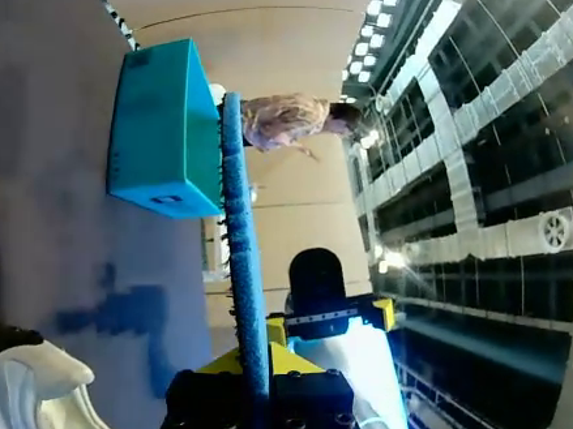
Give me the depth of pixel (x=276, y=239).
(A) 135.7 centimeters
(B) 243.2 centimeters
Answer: (B)
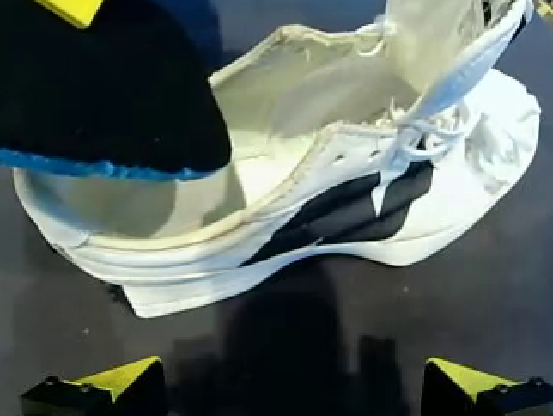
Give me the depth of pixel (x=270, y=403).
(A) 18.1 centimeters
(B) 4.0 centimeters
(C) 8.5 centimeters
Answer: (A)
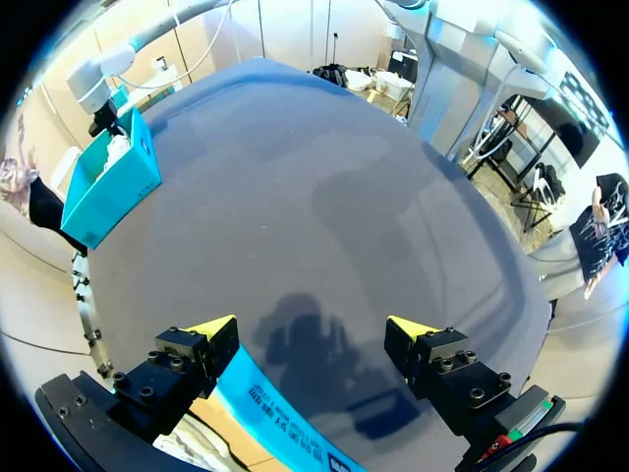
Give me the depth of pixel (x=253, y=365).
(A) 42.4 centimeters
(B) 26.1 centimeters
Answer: (B)
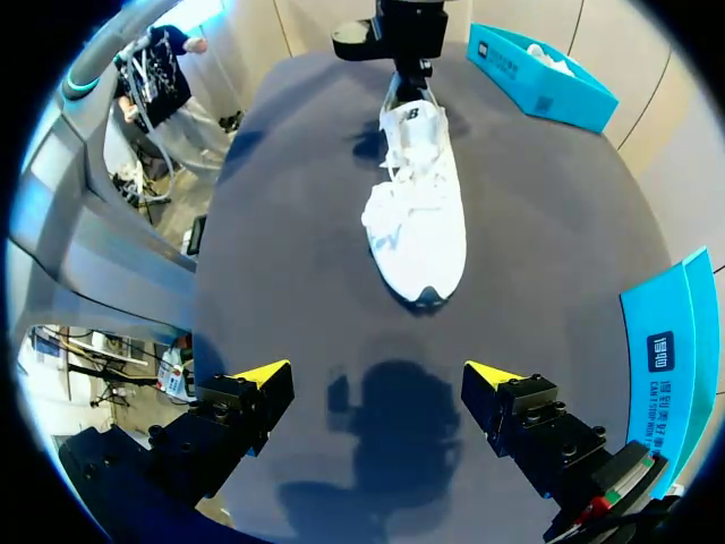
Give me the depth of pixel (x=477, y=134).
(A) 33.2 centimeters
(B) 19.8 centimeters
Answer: (A)
